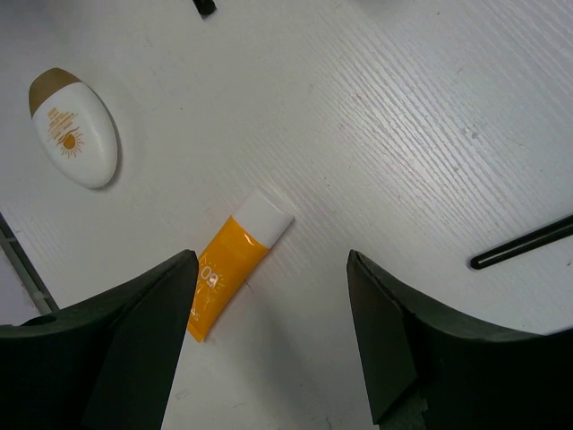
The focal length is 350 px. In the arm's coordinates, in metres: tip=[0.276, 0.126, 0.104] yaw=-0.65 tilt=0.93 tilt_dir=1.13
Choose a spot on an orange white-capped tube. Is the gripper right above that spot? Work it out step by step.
Orange white-capped tube: at (252, 230)
Going straight down, the gripper lands at: (312, 247)
Error right in the picture ~ -0.038 m
Error up in the picture ~ 0.010 m
Picture right, in the arm's axes = (cos(yaw), sin(yaw)) = (cos(-0.65), sin(-0.65)) = (0.796, -0.605)
Picture up, in the arm's axes = (-sin(yaw), cos(yaw)) = (0.605, 0.796)
Move = error right * picture right + error up * picture up = -0.038 * (0.796, -0.605) + 0.010 * (0.605, 0.796) = (-0.024, 0.031) m
New position = tip + move = (0.276, 0.126) + (-0.024, 0.031) = (0.252, 0.157) m
Distance to move = sqrt((-0.024)**2 + 0.031**2) = 0.039 m
Lined up (within 0.02 m)? 0.039 >= 0.02, so no
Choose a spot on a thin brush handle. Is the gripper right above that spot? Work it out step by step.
Thin brush handle: at (530, 242)
Going straight down, the gripper lands at: (312, 247)
Error right in the picture ~ 0.127 m
Error up in the picture ~ 0.006 m
Picture right, in the arm's axes = (cos(yaw), sin(yaw)) = (cos(-0.65), sin(-0.65)) = (0.796, -0.605)
Picture up, in the arm's axes = (-sin(yaw), cos(yaw)) = (0.605, 0.796)
Move = error right * picture right + error up * picture up = 0.127 * (0.796, -0.605) + 0.006 * (0.605, 0.796) = (0.105, -0.072) m
New position = tip + move = (0.276, 0.126) + (0.105, -0.072) = (0.381, 0.054) m
Distance to move = sqrt(0.105**2 + (-0.072)**2) = 0.127 m
Lined up (within 0.02 m)? 0.127 >= 0.02, so no
